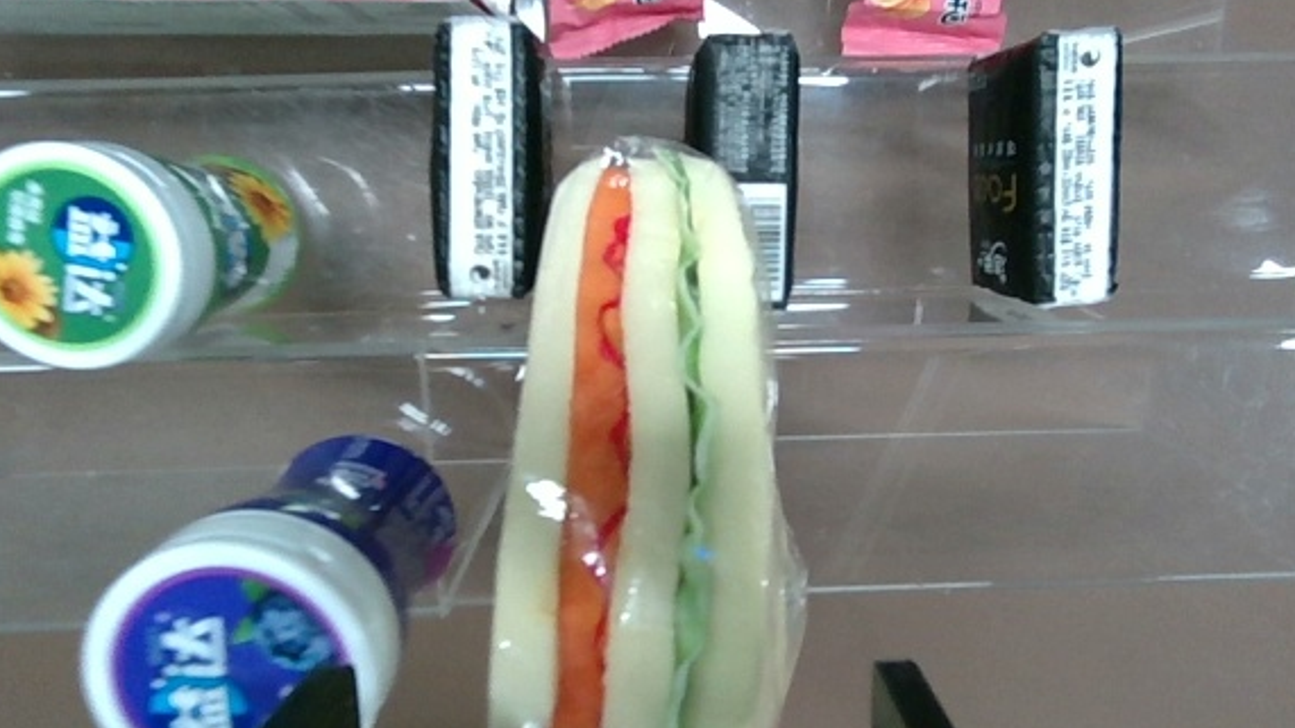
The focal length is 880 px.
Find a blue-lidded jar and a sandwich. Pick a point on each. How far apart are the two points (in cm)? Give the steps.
Blue-lidded jar: pixel (289, 583), depth ≈ 16.0 cm
Sandwich: pixel (647, 620), depth ≈ 16.0 cm
Offset across the image ≈ 6.6 cm
Depth offset = 16.0 − 16.0 = 0.0 cm
Total distance = √(offset across the image² + depth offset²) = √(6.6² + 0.0²) = 6.6 cm
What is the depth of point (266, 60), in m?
0.342
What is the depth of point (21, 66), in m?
0.347
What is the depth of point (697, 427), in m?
0.179
